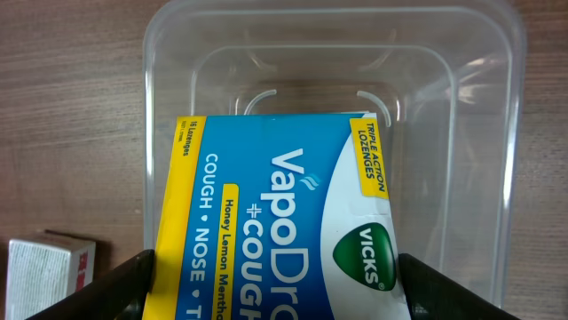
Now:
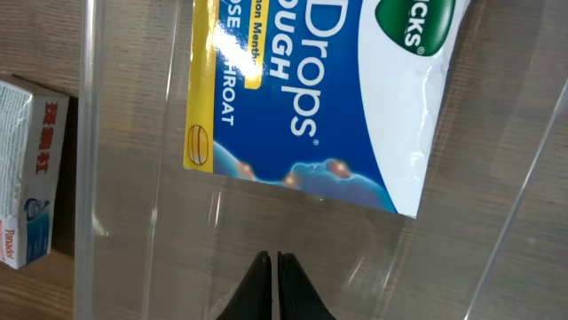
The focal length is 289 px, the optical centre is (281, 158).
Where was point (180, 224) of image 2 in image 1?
out of view
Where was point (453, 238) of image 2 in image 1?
hidden
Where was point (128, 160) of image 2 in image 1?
hidden
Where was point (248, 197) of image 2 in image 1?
hidden
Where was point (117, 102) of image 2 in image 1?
[136, 240]
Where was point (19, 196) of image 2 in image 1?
out of view
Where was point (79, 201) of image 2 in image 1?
out of view
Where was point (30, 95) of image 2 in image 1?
[68, 253]
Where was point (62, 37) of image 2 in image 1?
[86, 196]
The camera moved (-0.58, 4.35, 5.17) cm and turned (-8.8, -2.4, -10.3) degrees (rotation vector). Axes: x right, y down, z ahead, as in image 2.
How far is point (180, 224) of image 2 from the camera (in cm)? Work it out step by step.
Same point in image 1: out of view, so can't triangulate
Depth ≈ 19.1 cm
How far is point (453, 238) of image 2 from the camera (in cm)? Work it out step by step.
Same point in image 1: hidden, so can't triangulate
Depth ≈ 16.3 cm
